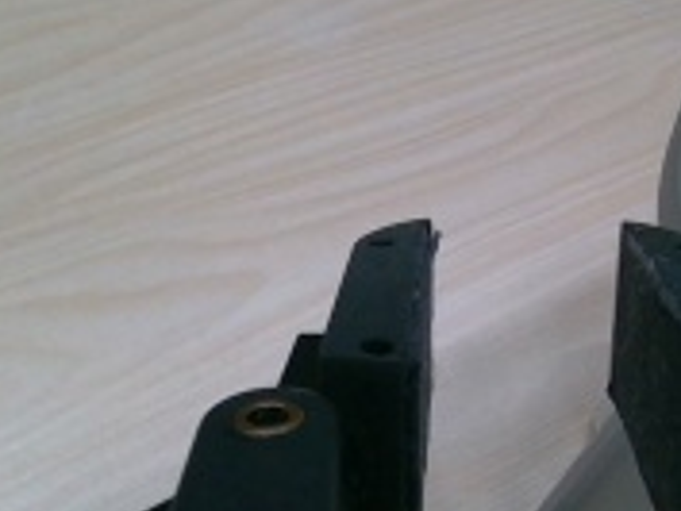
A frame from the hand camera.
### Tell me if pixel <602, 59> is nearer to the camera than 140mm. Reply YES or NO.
NO

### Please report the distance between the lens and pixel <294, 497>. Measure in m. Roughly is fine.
0.07m

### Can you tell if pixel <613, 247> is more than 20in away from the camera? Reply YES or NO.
NO

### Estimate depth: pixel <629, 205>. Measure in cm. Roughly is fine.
29cm

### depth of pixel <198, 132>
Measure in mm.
295mm

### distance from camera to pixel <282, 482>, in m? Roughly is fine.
0.07m

